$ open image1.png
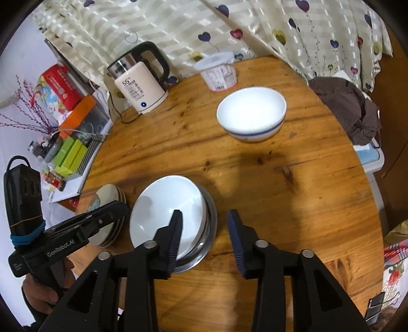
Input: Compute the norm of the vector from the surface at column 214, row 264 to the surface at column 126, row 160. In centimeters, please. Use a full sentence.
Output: The surface at column 214, row 264 and the surface at column 126, row 160 sit about 35.7 cm from each other.
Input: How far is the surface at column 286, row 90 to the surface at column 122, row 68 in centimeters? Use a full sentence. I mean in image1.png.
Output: A straight line from the surface at column 286, row 90 to the surface at column 122, row 68 would be 50.0 cm long.
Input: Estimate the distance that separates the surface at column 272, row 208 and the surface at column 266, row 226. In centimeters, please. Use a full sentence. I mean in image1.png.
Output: As the crow flies, the surface at column 272, row 208 to the surface at column 266, row 226 is 2.5 cm.
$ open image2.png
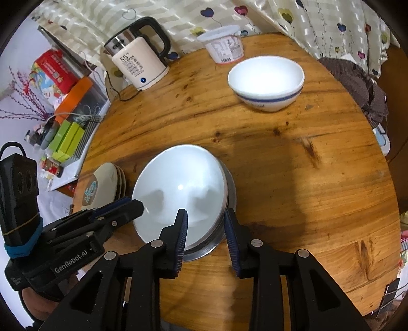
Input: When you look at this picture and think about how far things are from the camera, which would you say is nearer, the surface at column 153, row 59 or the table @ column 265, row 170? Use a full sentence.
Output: For the surface at column 153, row 59 versus the table @ column 265, row 170, closer to the camera is the table @ column 265, row 170.
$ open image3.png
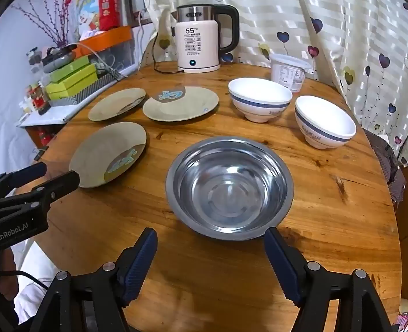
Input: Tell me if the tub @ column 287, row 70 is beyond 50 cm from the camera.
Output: nope
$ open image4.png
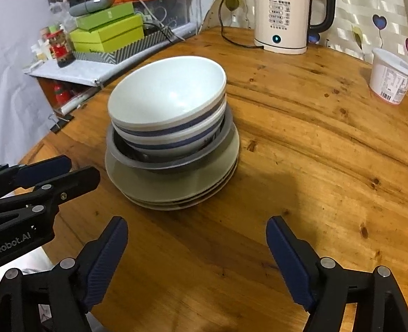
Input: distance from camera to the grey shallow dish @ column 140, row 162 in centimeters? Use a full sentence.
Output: The picture puts the grey shallow dish @ column 140, row 162 at a depth of 17.5 cm.
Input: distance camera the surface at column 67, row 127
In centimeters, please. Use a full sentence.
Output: The camera is separated from the surface at column 67, row 127 by 33.0 cm.
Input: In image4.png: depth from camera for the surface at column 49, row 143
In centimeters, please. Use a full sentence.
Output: The camera sees the surface at column 49, row 143 at a depth of 30.8 cm.
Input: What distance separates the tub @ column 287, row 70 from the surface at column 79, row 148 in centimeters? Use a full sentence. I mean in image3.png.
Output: The real-world distance between the tub @ column 287, row 70 and the surface at column 79, row 148 is approximately 48.7 cm.
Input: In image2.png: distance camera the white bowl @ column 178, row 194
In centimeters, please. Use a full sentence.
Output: The estimated depth of the white bowl @ column 178, row 194 from the camera is 18.4 cm.
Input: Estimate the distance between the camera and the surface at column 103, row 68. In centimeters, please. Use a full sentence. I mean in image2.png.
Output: The camera is separated from the surface at column 103, row 68 by 43.8 cm.
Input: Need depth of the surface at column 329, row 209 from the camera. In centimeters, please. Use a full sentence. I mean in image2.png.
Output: The surface at column 329, row 209 appears at a camera distance of 12.9 cm.
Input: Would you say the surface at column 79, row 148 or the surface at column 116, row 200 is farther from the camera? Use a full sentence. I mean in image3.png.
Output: Between the surface at column 79, row 148 and the surface at column 116, row 200, the one lying at greater depth is the surface at column 79, row 148.
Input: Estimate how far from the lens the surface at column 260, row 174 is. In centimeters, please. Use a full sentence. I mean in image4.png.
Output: The distance from the camera to the surface at column 260, row 174 is 23.3 cm.
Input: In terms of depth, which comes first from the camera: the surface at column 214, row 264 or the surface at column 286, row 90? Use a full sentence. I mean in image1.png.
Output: Out of the surface at column 214, row 264 and the surface at column 286, row 90, closest to the camera is the surface at column 214, row 264.
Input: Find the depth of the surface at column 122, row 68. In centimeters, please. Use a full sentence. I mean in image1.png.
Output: The camera sees the surface at column 122, row 68 at a depth of 38.3 cm.
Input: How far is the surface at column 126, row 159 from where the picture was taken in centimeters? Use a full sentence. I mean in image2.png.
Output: The camera sees the surface at column 126, row 159 at a depth of 31.8 cm.
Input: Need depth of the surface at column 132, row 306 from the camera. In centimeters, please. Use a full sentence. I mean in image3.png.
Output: The surface at column 132, row 306 has a depth from the camera of 12.2 cm.
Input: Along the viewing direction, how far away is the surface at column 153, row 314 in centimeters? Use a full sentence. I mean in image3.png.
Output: In camera coordinates, the surface at column 153, row 314 has a depth of 11.7 cm.
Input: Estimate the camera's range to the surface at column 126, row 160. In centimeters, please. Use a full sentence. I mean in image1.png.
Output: The camera is separated from the surface at column 126, row 160 by 40.2 cm.
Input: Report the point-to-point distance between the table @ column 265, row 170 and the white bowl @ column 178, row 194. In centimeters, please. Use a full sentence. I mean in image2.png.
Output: The estimated distance from the white bowl @ column 178, row 194 to the table @ column 265, row 170 is 10.9 cm.
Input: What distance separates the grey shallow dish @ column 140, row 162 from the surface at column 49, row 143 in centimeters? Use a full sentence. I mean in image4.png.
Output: In the real scene, the grey shallow dish @ column 140, row 162 and the surface at column 49, row 143 are separated by 26.0 cm, point to point.
